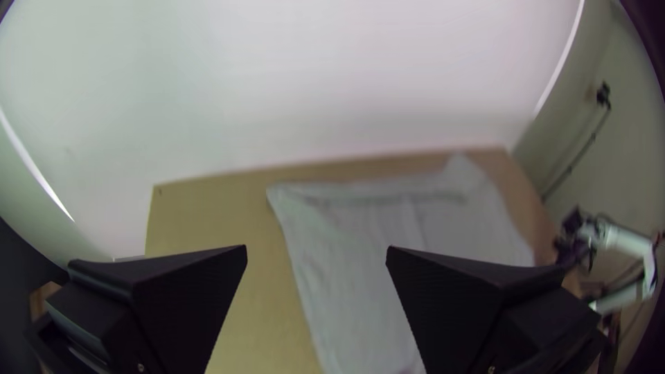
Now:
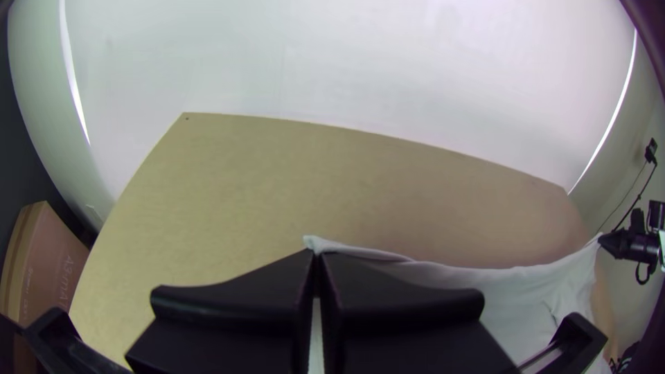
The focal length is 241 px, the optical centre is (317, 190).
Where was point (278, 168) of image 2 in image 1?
[248, 224]
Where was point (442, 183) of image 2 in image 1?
[376, 195]
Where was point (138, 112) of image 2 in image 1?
[113, 192]
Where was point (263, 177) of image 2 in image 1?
[240, 236]
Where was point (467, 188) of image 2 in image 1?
[398, 191]
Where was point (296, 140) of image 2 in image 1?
[253, 192]
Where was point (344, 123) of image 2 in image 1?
[287, 160]
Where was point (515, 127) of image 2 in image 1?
[443, 117]
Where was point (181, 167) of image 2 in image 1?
[177, 243]
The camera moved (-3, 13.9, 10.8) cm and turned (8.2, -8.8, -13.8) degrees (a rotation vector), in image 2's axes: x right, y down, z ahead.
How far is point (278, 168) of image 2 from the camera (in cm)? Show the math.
Match in image 1: (248, 224)
Lens distortion: small
Without the rotation = (248, 224) rotated by (-8.2, 8.8, 13.8) degrees = (275, 245)
Parallax in y = 245 − 168 = 77 px
Pixels from centre = 245 − 190 = 55 px
Depth = (focal length × move down − pixels from centre × move ahead) ÷ parallax = (241 × 13.9 − 55 × 10.8) ÷ 77 = (3349.9 − 594) ÷ 77 = 2755.9 ÷ 77 = 35.8 cm
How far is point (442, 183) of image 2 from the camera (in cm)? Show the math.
Match in image 1: (376, 195)
Lens distortion: too large to triangulate
Depth ≈ 38.8 cm
